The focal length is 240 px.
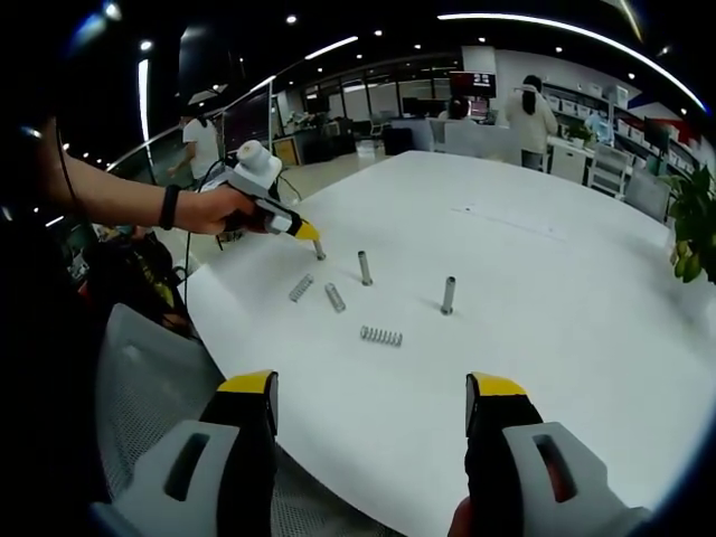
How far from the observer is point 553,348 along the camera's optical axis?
0.226 m

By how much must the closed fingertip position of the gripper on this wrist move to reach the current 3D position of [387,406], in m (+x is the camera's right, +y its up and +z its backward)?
(0.018, -0.078, -0.096)

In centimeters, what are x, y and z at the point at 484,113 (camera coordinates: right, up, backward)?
(158.9, 215.8, -236.3)

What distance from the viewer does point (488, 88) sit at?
2.109m

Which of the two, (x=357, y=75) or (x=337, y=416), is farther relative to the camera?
(x=357, y=75)

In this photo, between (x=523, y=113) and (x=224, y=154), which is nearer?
(x=224, y=154)

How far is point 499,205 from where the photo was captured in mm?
534

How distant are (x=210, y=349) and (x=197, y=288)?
21.3cm

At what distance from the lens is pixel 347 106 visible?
4.838 m

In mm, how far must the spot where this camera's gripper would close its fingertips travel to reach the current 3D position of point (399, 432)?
124

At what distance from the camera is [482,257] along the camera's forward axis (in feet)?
1.261

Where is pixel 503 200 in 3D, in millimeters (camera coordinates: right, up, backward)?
(379, 202, -556)

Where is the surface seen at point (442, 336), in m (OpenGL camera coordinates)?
(0.095, -0.078, -0.280)

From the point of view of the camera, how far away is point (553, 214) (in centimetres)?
47.9

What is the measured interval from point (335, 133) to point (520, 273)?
531.8cm

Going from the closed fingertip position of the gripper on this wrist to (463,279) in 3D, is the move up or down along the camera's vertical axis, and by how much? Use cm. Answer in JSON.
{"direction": "up", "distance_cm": 5.3}

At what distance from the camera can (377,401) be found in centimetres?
22.8

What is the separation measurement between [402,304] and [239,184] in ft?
0.955

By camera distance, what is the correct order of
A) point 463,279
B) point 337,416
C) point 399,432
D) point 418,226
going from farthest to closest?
1. point 418,226
2. point 463,279
3. point 337,416
4. point 399,432

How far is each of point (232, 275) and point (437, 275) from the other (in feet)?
1.353

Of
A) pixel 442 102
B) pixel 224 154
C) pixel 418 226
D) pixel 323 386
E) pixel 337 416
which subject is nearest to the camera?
pixel 337 416

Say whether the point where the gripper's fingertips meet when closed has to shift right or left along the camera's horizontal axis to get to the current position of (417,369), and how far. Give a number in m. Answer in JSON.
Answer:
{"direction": "right", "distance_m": 0.054}

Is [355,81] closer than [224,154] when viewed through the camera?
No

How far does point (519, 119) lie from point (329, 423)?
8.770 ft

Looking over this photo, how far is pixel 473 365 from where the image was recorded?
0.789ft

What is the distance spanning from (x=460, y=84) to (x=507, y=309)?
346.2cm

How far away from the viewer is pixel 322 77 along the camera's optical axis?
439.0cm
